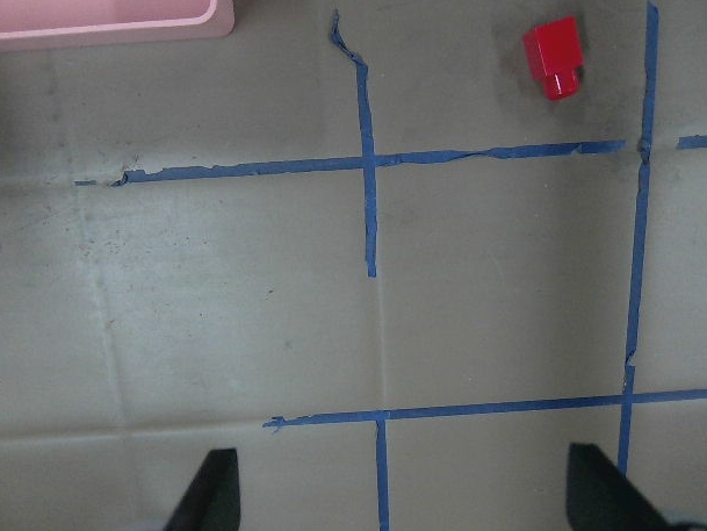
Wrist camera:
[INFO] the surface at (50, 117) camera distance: 45 cm
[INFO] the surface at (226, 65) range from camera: 44 cm
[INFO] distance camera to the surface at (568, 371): 51 cm
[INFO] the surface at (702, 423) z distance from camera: 53 cm
